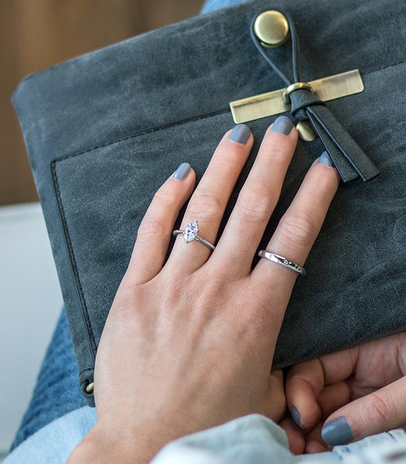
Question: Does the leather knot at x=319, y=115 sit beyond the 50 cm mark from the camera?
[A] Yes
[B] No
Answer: [B]

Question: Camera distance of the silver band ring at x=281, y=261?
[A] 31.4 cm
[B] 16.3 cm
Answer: [A]

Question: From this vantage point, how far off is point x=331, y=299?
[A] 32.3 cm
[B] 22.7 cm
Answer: [A]

